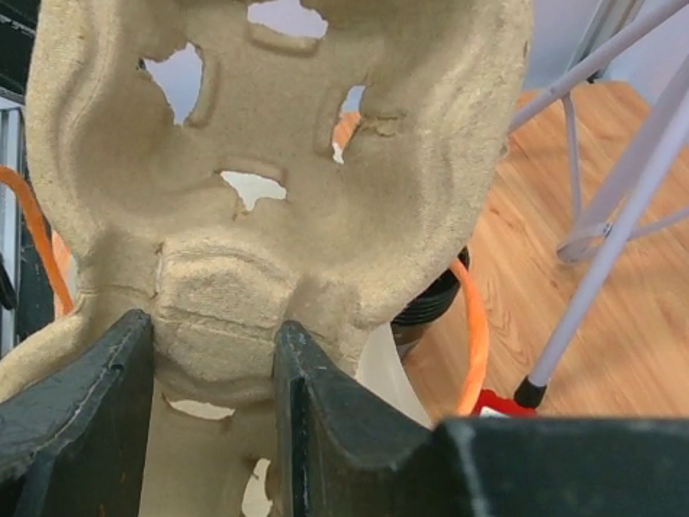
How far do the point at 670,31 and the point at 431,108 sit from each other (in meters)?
0.757

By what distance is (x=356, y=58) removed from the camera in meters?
0.169

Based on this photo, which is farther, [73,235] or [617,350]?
[617,350]

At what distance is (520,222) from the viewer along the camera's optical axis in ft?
2.164

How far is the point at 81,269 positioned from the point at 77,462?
7.0 centimetres

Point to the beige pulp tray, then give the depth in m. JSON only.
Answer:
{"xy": [269, 127], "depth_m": 0.172}

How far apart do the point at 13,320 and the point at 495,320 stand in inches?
16.66

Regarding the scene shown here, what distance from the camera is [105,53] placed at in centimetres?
13.2

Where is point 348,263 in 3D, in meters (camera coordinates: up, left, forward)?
(-0.001, 0.000, 0.157)

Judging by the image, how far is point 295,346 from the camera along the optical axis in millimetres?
120

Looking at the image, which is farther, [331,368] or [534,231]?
[534,231]

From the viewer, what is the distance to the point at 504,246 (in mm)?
637

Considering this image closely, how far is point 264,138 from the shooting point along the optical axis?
0.173m

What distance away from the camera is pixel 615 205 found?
0.549 meters

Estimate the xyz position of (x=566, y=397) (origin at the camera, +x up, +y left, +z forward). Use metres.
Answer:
(-0.112, -0.176, 0.540)

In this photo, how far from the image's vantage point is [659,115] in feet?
1.558

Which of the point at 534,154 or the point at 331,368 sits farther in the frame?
the point at 534,154

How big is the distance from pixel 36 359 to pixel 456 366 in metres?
0.442
